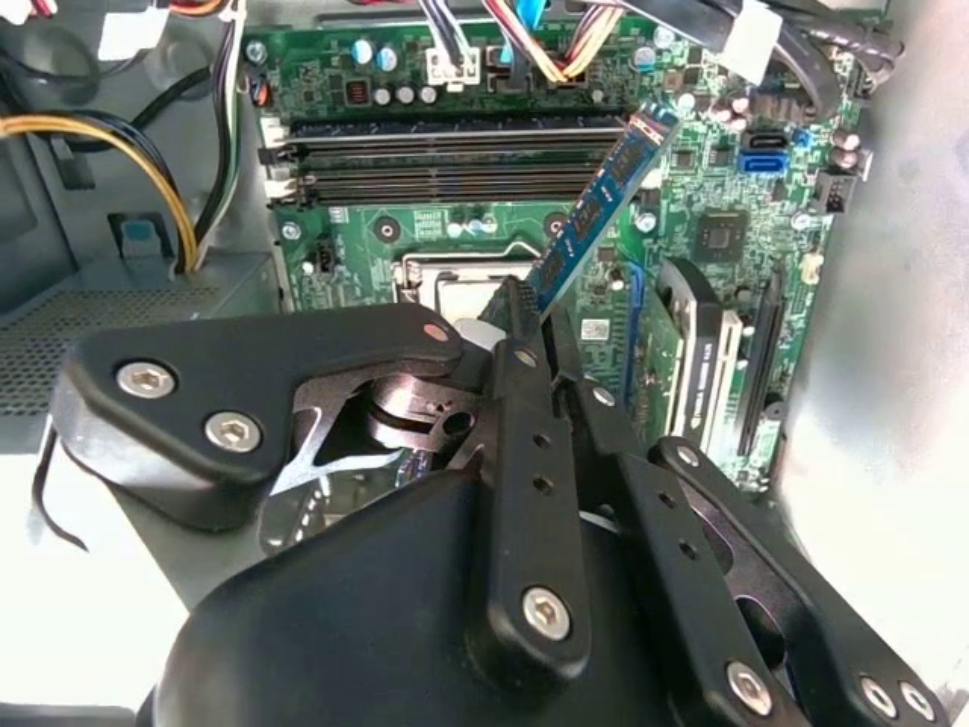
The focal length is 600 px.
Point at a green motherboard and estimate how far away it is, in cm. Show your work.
Pixel: (382, 226)
Edges: (253, 99), (813, 296)
Apparent span = √((813 - 253)² + (296 - 99)²) = 594 px
Physical span ≈ 25.6 cm
Distance from the camera = focal length × physical span / apparent span = 600 × 25.6 / 594 = 25.9 cm
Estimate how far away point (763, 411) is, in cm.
30.2
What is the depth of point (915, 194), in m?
0.21
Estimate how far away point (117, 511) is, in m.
0.07
